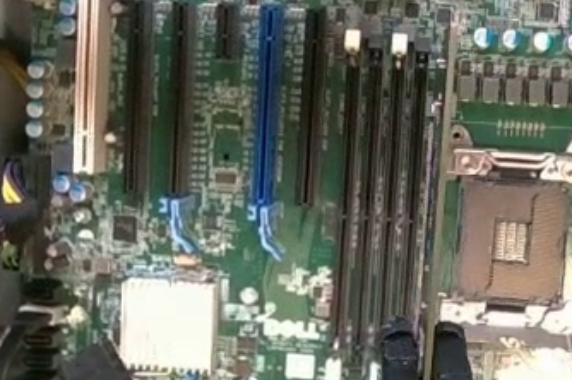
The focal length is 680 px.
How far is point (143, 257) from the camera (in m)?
0.322
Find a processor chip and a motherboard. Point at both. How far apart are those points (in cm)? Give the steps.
Processor chip: at (511, 223), depth ≈ 31.0 cm
Motherboard: at (309, 132), depth ≈ 30.5 cm
Gap across the image ≈ 10.1 cm
Depth gap = 31.0 - 30.5 = 0.5 cm
Total distance = √(gap across the image² + depth gap²) = √(10.1² + 0.5²) = 10.1 cm
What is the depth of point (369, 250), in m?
0.313
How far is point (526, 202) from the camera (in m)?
0.309
